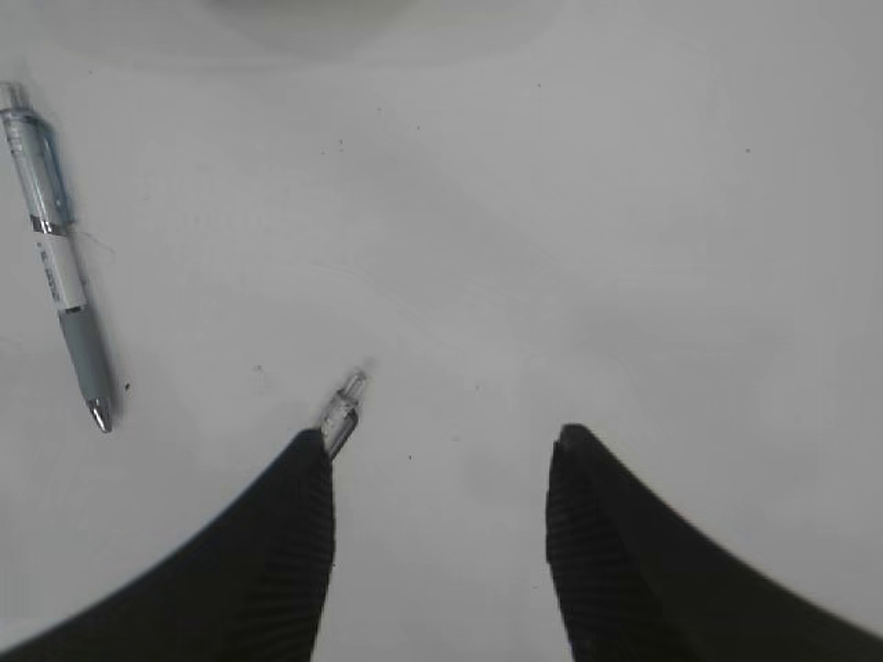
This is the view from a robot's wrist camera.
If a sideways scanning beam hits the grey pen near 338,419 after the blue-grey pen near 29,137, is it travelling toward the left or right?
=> right
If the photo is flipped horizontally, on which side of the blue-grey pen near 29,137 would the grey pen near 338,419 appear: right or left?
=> left
